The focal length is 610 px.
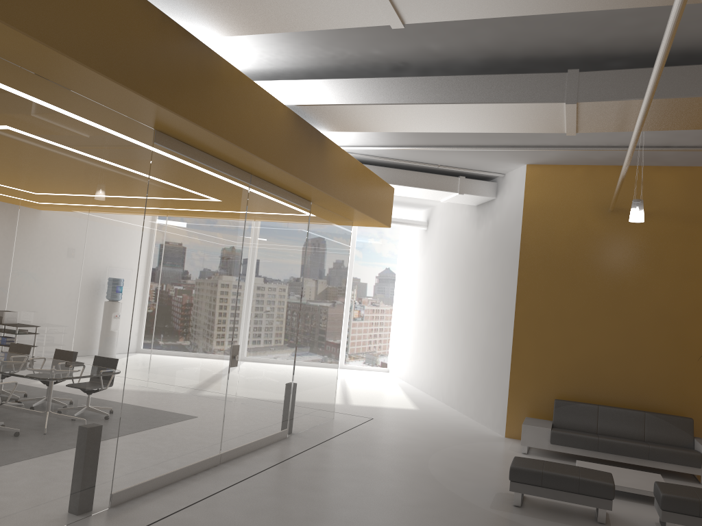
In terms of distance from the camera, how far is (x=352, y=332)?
17.7m

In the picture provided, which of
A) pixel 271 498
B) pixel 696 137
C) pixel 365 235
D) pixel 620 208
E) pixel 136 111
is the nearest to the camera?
pixel 136 111

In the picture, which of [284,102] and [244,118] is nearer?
[244,118]

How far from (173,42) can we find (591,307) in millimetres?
7478

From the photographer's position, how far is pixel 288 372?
8.27 m

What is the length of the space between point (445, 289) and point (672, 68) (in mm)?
8450

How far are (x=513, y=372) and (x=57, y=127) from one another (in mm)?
7784

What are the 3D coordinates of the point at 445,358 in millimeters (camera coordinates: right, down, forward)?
(2033, 2048, 13020)

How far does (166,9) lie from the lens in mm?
4843

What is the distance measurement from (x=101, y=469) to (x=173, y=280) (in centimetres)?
175

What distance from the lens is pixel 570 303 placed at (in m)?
9.69

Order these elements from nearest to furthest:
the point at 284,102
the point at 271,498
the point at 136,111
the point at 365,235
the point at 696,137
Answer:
the point at 136,111, the point at 271,498, the point at 284,102, the point at 696,137, the point at 365,235

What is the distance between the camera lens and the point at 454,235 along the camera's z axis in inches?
524

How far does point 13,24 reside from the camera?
3428 millimetres

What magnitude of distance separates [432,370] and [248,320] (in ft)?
24.7

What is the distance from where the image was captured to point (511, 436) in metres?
9.81

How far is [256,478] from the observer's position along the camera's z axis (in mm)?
6378

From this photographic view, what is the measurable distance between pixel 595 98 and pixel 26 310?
5.11 metres

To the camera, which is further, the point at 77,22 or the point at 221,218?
the point at 221,218

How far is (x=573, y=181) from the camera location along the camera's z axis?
9849 millimetres

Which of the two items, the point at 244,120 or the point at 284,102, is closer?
the point at 244,120

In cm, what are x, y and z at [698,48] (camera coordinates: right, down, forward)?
(313, -193, 547)

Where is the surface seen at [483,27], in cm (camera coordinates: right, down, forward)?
(119, -212, 545)
